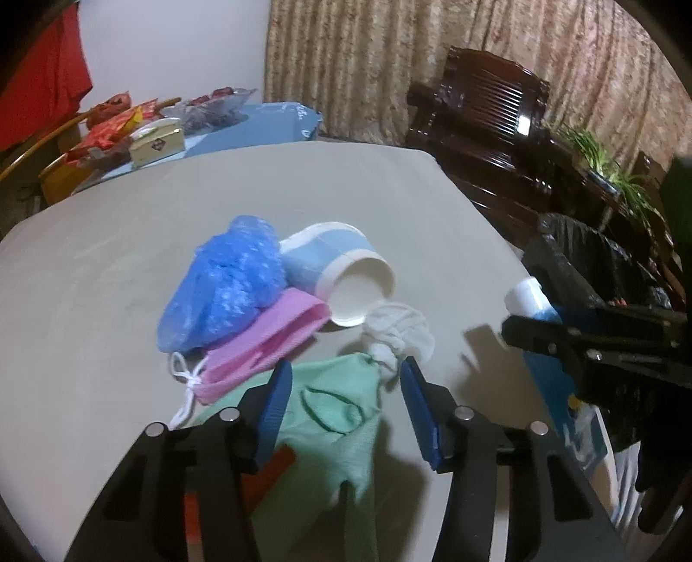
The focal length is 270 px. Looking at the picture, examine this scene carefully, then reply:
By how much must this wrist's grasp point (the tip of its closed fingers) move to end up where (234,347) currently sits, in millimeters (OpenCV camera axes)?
(-61, -6, 4)

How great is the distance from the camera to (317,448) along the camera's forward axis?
10.1 cm

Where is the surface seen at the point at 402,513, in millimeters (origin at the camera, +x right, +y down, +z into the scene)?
(29, 115, 101)

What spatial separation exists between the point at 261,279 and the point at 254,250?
1.9 cm

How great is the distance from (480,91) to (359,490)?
1913mm

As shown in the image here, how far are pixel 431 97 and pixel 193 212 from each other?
116.7cm

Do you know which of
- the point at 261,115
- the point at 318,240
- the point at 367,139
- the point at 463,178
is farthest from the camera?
the point at 367,139

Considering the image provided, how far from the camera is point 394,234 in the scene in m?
0.25

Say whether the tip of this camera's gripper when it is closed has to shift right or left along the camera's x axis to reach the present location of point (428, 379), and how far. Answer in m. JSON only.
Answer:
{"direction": "right", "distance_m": 0.053}

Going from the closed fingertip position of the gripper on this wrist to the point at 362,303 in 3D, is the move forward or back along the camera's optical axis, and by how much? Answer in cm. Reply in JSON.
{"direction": "forward", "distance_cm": 4.3}

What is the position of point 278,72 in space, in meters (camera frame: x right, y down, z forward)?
(-0.593, -1.955, 1.663)

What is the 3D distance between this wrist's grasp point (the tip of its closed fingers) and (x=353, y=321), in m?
0.05

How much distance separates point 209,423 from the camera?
2.64 inches

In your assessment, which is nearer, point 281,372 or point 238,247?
point 281,372

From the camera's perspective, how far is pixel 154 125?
0.34 metres

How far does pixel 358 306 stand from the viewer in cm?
17.3

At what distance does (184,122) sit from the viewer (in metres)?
0.45

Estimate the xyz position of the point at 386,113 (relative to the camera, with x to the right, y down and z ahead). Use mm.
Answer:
(316, -1409, 1703)

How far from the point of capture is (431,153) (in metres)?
1.08

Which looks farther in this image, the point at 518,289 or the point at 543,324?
the point at 518,289

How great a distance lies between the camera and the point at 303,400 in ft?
0.40

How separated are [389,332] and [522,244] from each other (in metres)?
1.35

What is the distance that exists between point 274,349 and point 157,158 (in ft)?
1.68

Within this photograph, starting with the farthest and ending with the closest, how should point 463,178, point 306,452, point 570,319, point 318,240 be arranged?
1. point 463,178
2. point 318,240
3. point 570,319
4. point 306,452

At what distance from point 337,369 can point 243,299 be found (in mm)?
62

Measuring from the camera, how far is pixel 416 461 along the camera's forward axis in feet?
0.40

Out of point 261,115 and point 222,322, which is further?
point 261,115
